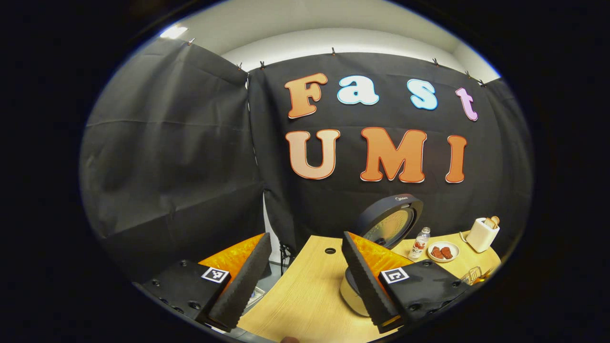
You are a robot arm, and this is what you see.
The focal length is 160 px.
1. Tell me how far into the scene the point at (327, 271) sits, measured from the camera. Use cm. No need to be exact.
51cm
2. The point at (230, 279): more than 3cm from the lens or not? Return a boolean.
true
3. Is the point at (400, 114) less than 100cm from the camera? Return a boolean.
true
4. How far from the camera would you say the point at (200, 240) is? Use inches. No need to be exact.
19in
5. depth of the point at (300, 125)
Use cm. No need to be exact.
85cm
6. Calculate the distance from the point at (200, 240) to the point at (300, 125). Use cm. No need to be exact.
85cm
